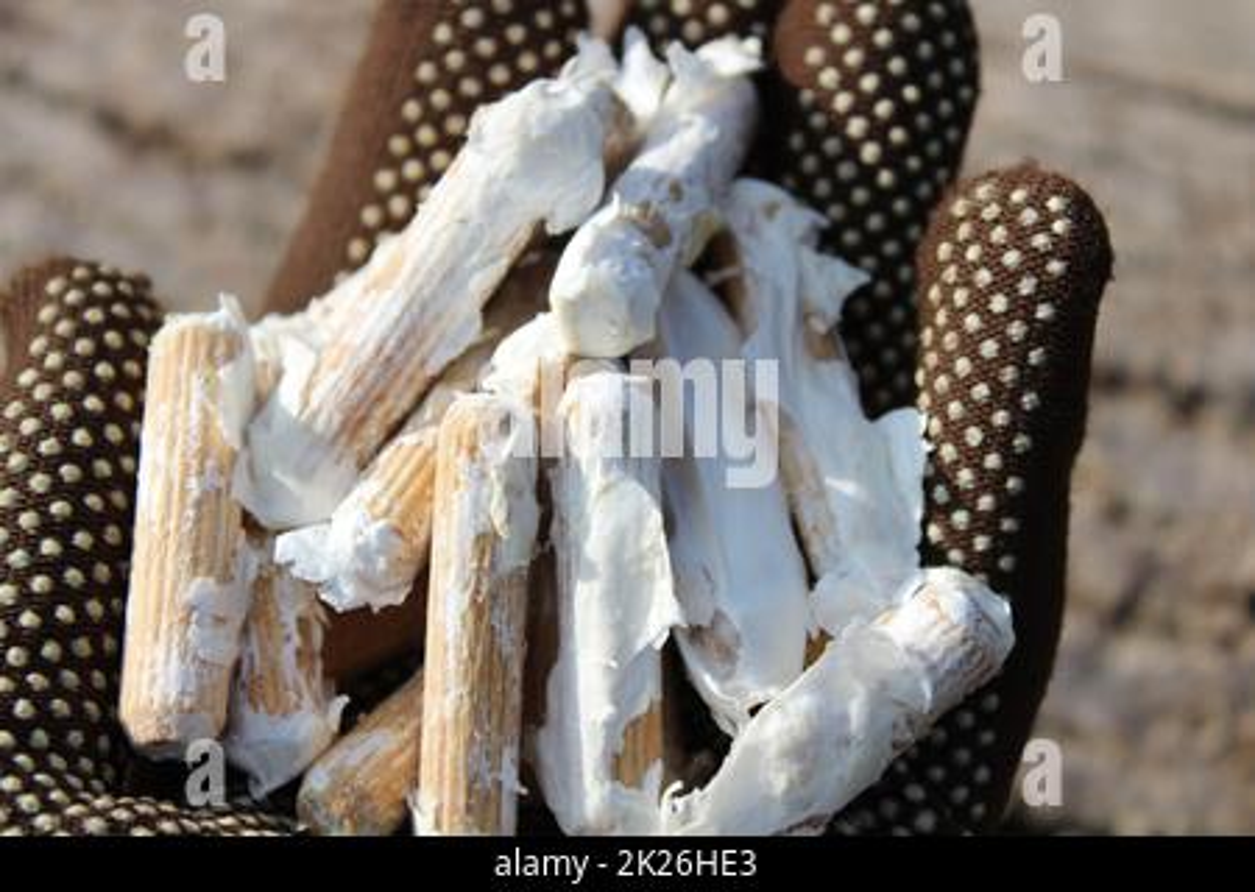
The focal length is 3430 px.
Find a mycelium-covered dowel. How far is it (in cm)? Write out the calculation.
Position in the image: (433, 285)
Opposite edges: (255, 514), (612, 62)
Size in the image = √((612 − 255)² + (514 − 62)²) = 576 px
Actual size ≈ 4.3 cm
Distance = focal length × actual size ÷ size in the image = 3430 × 4.3 ÷ 576 = 25.6 cm
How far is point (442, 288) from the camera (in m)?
0.256
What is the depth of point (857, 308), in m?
0.275
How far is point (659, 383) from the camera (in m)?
0.253
